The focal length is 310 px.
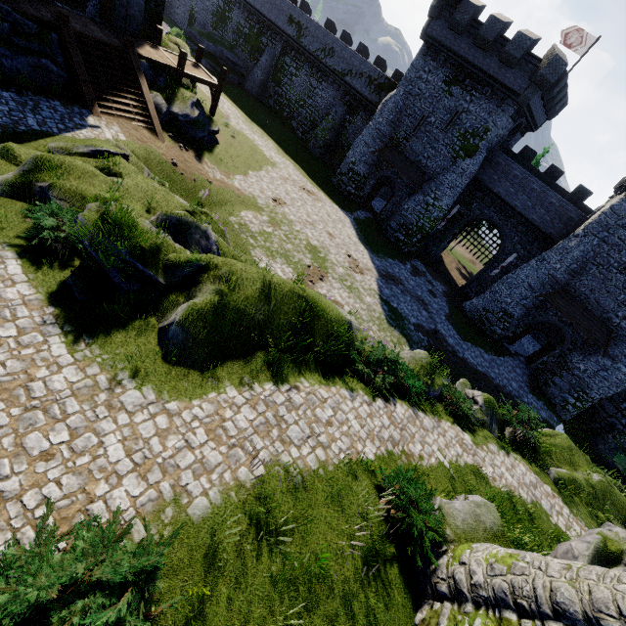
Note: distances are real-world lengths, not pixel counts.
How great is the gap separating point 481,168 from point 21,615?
117ft

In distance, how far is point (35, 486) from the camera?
5246 mm

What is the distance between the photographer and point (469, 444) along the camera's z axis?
1274 cm

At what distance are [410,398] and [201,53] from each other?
2673 centimetres

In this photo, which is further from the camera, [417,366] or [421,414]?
[417,366]

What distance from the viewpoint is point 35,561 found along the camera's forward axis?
14.5 feet

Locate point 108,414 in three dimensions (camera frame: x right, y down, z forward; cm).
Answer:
(-426, 210, 651)

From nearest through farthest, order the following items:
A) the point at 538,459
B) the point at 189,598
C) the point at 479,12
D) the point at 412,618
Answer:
the point at 189,598 → the point at 412,618 → the point at 538,459 → the point at 479,12

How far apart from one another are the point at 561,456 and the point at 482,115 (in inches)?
991

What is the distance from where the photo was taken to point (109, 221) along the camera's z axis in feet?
27.5

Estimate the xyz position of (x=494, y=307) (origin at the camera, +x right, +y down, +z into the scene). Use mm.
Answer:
(15796, -468, 27250)

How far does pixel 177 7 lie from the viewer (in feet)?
157

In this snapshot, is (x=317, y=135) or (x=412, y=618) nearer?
(x=412, y=618)

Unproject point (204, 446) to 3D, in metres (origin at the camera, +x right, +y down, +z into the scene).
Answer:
(-2.38, 2.95, 6.91)

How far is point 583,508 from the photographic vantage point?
13875mm

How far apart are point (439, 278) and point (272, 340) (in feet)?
87.4

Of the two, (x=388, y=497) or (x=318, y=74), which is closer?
(x=388, y=497)

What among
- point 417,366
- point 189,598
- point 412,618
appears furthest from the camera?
point 417,366

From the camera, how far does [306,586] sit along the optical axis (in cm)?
609

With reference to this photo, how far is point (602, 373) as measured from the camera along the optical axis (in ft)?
78.3

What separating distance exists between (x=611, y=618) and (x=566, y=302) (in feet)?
83.7

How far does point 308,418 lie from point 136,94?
20.4 meters

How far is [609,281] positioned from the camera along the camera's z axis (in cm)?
2312
